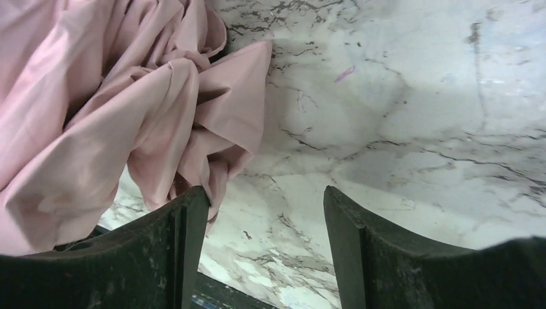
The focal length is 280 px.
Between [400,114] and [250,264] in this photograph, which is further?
[250,264]

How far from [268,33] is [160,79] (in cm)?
6.0

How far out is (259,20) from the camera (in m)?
0.136

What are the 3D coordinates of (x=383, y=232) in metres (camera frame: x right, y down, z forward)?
(0.032, 0.023, 0.083)

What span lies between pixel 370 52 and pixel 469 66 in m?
0.038

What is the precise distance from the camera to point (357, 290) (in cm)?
8.8

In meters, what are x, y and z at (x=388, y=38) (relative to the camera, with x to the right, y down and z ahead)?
(0.047, -0.049, 0.115)

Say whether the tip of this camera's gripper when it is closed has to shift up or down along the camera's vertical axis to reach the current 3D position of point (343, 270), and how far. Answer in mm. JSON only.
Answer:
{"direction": "down", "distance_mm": 25}

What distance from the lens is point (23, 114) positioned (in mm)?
101

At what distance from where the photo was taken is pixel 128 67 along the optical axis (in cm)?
11.5

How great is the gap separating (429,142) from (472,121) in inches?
0.73

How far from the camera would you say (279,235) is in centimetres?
21.3

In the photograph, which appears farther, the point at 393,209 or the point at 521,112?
the point at 393,209

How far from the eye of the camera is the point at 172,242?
0.098m

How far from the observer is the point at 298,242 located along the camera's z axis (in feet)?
0.680

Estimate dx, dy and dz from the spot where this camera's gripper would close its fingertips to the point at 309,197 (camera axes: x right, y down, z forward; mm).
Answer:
(28, 8, 31)

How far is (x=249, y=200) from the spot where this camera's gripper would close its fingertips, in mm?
63

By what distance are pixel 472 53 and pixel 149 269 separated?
135mm

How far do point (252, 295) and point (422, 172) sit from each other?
220 mm

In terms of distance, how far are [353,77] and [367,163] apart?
0.046 meters

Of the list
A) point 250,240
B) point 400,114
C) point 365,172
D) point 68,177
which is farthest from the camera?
point 250,240

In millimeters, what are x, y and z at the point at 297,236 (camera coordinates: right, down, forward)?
(17, 59, 204)

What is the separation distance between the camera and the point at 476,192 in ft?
0.425

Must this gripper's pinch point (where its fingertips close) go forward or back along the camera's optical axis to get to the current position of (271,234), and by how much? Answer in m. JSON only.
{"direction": "forward", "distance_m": 0.068}

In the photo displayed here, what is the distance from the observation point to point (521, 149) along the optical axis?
11.3cm

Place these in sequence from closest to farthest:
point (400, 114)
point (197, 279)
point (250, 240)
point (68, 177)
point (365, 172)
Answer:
point (68, 177) → point (400, 114) → point (365, 172) → point (250, 240) → point (197, 279)

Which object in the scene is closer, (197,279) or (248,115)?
(248,115)
